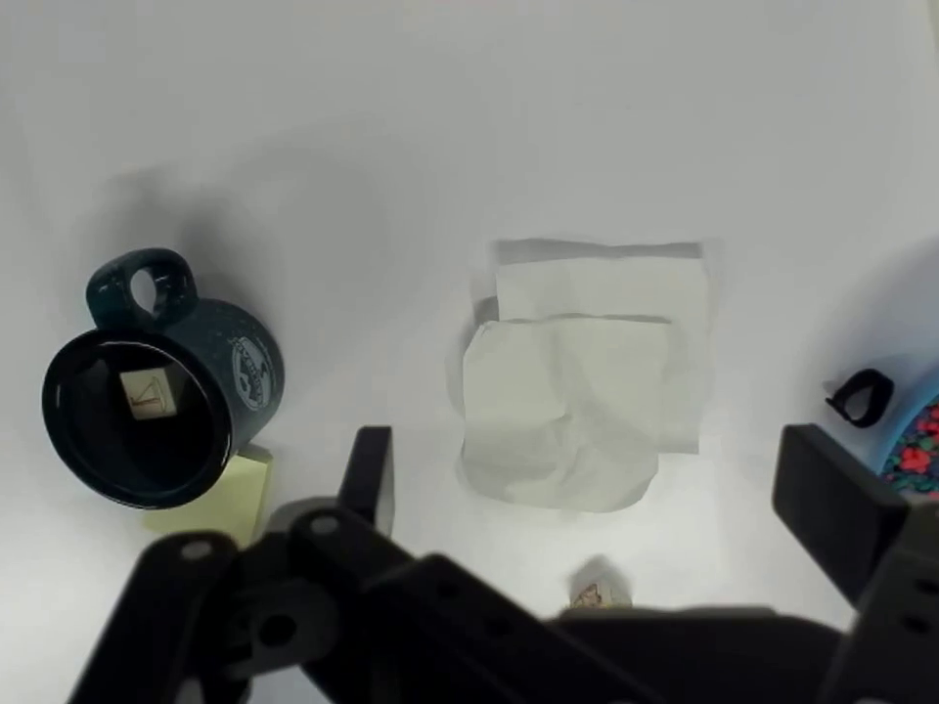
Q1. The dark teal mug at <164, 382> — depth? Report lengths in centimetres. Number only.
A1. 42.0

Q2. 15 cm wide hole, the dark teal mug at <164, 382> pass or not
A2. Yes.

